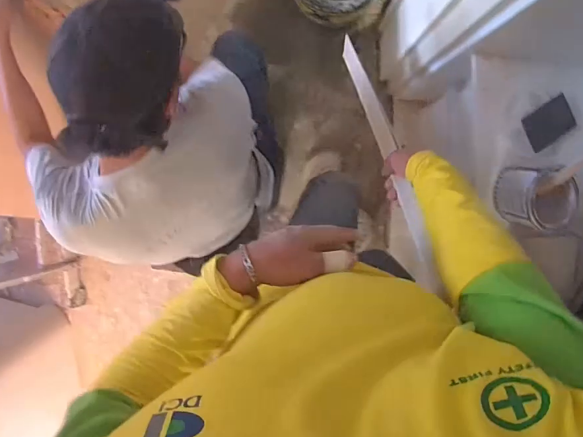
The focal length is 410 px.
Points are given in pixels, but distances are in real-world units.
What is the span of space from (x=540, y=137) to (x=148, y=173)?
2.133 ft

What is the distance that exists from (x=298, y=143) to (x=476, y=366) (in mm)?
1147

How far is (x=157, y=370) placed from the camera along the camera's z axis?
38.0 cm

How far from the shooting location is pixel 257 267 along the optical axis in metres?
0.431

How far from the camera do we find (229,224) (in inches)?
31.85

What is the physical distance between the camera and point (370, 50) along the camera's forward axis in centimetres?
128.5

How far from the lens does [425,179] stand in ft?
1.740

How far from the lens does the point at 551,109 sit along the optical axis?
0.606 m

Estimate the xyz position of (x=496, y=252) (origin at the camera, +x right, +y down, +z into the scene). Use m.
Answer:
(0.223, 0.044, 0.411)

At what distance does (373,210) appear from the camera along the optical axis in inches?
53.35

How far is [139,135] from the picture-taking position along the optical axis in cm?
48.8

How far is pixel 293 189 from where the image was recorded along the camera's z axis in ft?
4.350

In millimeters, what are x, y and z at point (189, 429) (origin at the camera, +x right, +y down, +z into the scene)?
(-59, 122, 207)

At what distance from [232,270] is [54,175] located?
1.380ft

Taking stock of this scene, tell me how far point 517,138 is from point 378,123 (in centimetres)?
25.2

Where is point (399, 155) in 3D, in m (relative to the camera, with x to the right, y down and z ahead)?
(0.170, -0.097, 0.620)
